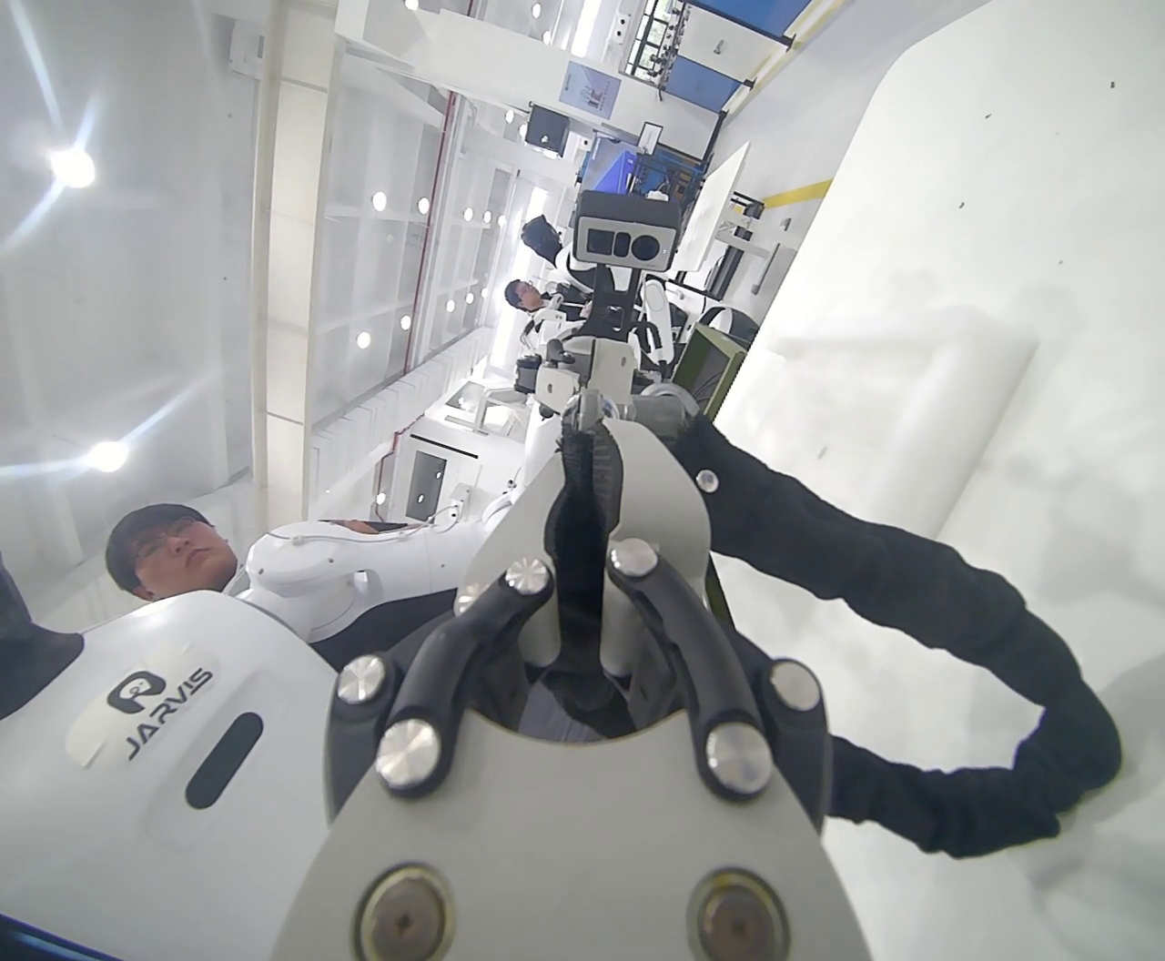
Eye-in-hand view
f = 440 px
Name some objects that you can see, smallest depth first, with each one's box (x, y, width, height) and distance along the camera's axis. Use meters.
1. black speaker: [572, 191, 109, 80], 0.266 m
2. green crate: [671, 325, 76, 94], 0.926 m
3. blue panel: [665, 56, 74, 56], 4.615 m
4. black speaker: [525, 106, 45, 51], 4.733 m

